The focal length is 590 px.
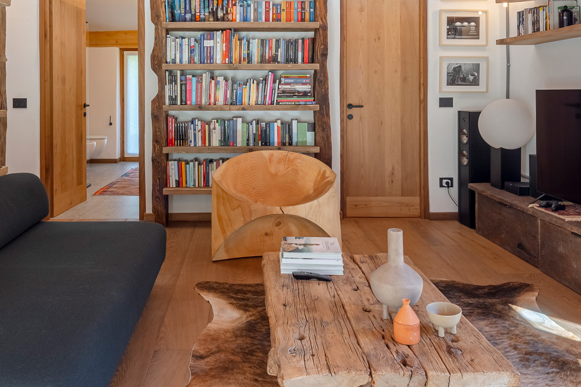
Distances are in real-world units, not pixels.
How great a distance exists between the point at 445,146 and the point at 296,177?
1.64 m

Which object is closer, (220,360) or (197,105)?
(220,360)

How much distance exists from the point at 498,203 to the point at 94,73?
766 centimetres

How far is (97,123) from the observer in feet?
32.7

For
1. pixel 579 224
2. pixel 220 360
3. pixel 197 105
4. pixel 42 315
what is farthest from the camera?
pixel 197 105

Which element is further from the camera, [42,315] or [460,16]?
[460,16]

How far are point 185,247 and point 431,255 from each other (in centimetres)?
176

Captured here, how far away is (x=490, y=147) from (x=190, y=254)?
255cm

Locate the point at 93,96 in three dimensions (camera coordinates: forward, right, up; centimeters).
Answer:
(991, -340, 168)

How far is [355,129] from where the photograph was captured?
5.30m

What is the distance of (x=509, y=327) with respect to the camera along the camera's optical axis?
288 centimetres

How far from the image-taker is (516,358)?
256 cm

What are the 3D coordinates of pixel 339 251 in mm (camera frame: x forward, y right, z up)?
(2682, 219, -255)

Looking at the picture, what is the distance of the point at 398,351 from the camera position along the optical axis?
1.86 metres

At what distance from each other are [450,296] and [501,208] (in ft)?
4.40

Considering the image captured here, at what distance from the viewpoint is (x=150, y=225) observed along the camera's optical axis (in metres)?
3.24

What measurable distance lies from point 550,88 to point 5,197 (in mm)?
3713

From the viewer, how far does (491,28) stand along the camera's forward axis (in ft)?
17.0

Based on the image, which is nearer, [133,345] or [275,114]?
[133,345]

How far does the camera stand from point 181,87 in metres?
4.83

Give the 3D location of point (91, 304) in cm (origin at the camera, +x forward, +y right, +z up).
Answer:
(203, -69, -38)

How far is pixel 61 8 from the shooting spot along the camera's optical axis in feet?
17.0

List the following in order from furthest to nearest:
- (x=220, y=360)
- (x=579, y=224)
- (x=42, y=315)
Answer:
1. (x=579, y=224)
2. (x=220, y=360)
3. (x=42, y=315)
